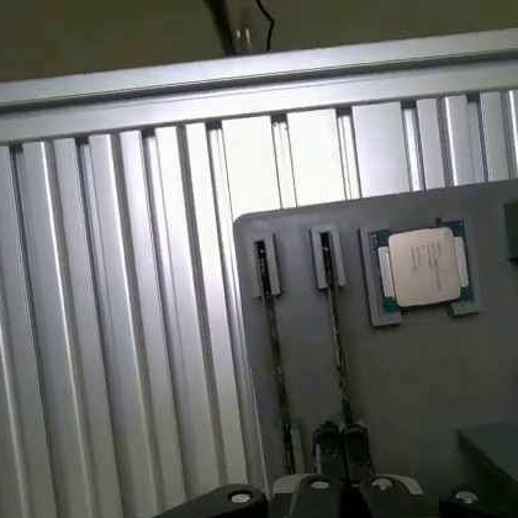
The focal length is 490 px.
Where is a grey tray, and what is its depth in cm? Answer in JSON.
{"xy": [438, 381], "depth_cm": 28.9}
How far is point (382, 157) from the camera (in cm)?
29.3
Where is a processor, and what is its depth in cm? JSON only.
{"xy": [417, 264], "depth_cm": 27.4}
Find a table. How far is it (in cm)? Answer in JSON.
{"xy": [67, 322], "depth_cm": 29.3}
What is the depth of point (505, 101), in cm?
29.6
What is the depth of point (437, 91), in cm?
29.4
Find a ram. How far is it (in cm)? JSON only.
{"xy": [336, 322], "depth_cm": 27.1}
